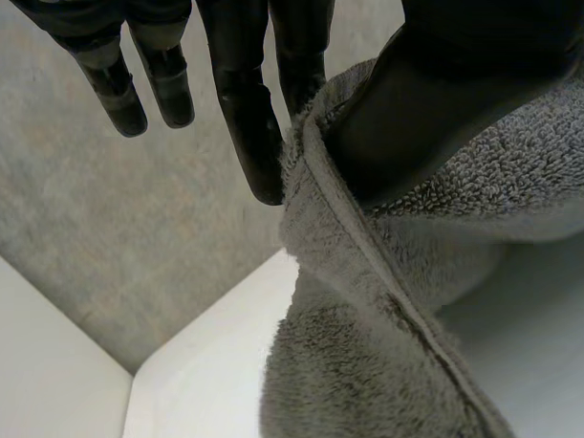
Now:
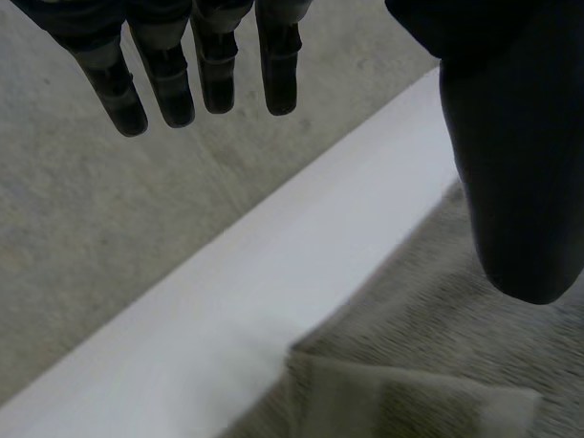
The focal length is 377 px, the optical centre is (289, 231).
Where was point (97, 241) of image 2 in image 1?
[239, 214]
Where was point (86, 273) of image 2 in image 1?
[232, 238]
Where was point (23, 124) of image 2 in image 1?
[187, 129]
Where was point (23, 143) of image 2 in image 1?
[188, 144]
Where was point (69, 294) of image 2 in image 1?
[221, 253]
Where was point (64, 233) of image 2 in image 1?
[217, 209]
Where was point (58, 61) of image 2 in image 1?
[208, 76]
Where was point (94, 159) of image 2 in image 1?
[235, 150]
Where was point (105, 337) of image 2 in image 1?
[247, 286]
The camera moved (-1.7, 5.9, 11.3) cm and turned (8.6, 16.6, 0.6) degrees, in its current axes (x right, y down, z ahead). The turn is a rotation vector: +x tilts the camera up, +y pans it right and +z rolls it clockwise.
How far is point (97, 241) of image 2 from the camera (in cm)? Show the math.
Same point in image 1: (239, 214)
Lens distortion: small
With the camera's turn undone = (239, 214) rotated by (-8.6, -16.6, -0.6) degrees = (119, 273)
Disparity in y = 273 − 241 = 32 px
Pixels from centre = 273 − 231 = 42 px
Depth = (focal length × move down − pixels from centre × move ahead) / disparity = (377 × 5.9 − 42 × 11.3) / 32 = (2224.3 − 474.6) / 32 = 1749.7 / 32 = 54.7 cm
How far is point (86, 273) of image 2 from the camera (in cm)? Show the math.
Same point in image 1: (232, 238)
Lens distortion: small
With the camera's turn undone = (232, 238) rotated by (-8.6, -16.6, -0.6) degrees = (110, 300)
Disparity in y = 300 − 273 = 27 px
Pixels from centre = 300 − 231 = 69 px
Depth = (focal length × move down − pixels from centre × move ahead) / disparity = (377 × 5.9 − 69 × 11.3) / 27 = (2224.3 − 779.7) / 27 = 1444.6 / 27 = 53.5 cm
